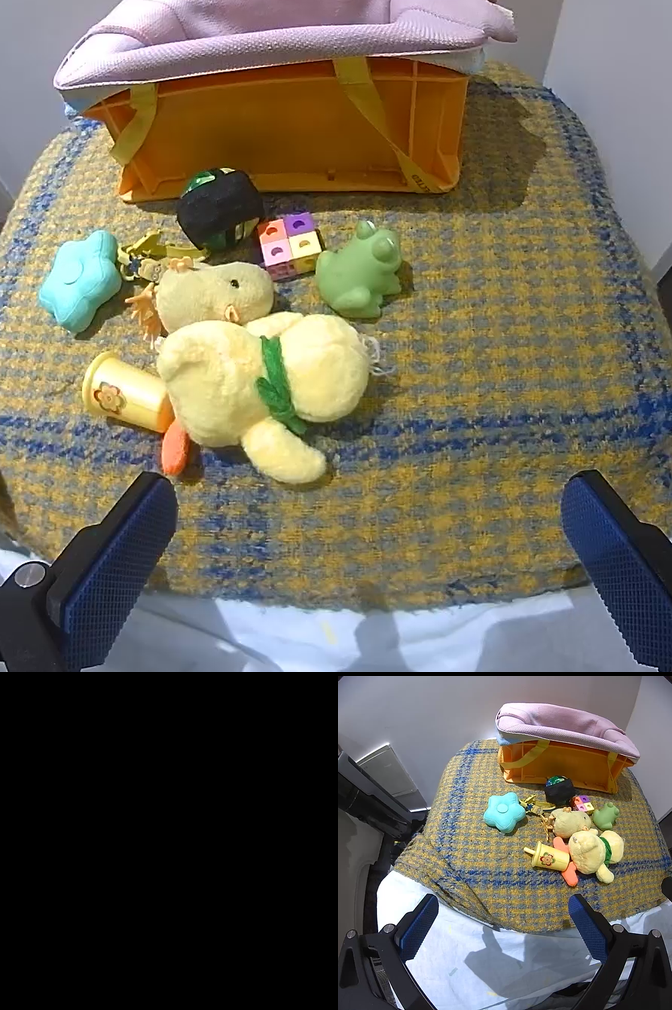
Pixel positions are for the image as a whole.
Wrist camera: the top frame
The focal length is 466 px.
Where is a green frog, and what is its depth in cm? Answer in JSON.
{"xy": [360, 274], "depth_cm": 28.9}
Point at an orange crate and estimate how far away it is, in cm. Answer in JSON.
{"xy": [287, 137], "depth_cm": 31.7}
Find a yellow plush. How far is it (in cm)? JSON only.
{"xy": [272, 383], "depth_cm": 23.6}
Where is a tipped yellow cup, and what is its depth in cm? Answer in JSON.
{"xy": [121, 397], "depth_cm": 24.5}
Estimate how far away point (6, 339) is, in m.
0.299
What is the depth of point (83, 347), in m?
0.297
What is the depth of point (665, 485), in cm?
21.2
